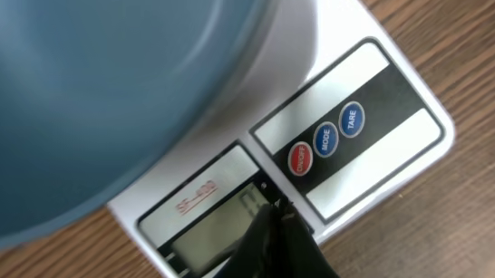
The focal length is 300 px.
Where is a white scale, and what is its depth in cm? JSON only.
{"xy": [332, 128], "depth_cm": 13.0}
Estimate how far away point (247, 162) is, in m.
0.13
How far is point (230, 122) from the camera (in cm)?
13.3
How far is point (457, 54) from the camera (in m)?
0.14
